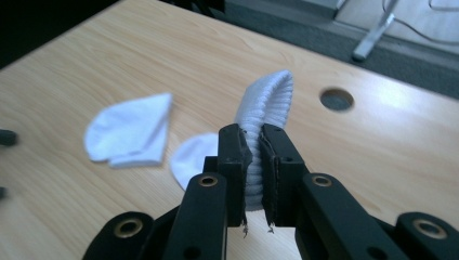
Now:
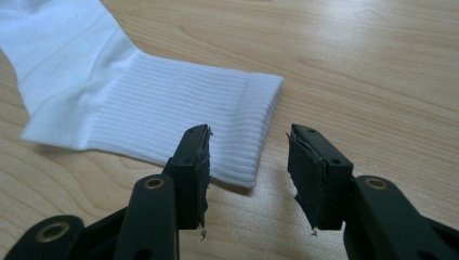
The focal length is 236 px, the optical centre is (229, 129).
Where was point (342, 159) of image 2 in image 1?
on the gripper
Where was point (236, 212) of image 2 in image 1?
out of view
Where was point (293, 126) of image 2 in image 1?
on the gripper
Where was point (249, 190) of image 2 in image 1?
out of view
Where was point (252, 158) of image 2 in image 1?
out of view
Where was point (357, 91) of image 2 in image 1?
out of view
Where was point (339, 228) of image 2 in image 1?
on the gripper
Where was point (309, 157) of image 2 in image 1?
on the gripper
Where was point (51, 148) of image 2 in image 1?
out of view
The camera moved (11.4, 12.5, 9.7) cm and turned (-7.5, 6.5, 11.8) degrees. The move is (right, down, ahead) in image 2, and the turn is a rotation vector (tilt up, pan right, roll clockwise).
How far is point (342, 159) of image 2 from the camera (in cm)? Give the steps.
In image 1: it moves with the camera, so can't triangulate
Depth by eye ≈ 7.1 cm
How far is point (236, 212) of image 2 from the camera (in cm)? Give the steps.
In image 1: out of view, so can't triangulate
Depth by eye ≈ 12.0 cm
